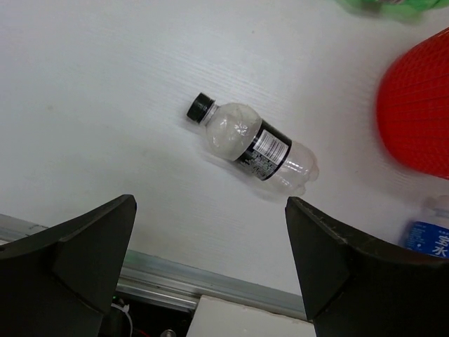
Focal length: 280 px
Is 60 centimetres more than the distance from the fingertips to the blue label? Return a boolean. true
